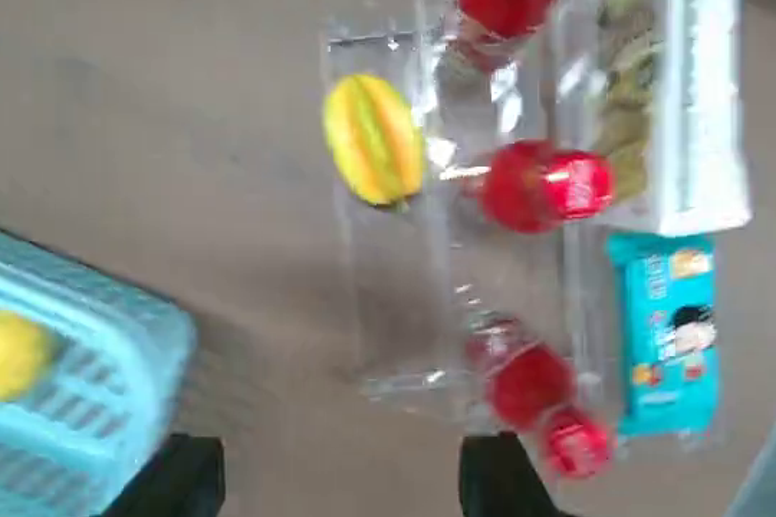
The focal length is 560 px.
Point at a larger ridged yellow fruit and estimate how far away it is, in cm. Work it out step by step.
Location: (374, 141)
Edges: (347, 76), (400, 201)
Size in pixels = sqrt((400 - 347)**2 + (201 - 76)**2) = 136 px
True size ~ 10.3 cm
Distance from the camera = focal length * true size / size in pixels = 560 * 10.3 / 136 = 42.4 cm
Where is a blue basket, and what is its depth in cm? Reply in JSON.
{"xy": [7, 471], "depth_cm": 46.1}
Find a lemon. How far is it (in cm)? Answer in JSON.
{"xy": [5, 356], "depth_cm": 44.6}
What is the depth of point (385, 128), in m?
0.418
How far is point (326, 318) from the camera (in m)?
0.496
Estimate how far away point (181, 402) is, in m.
0.506
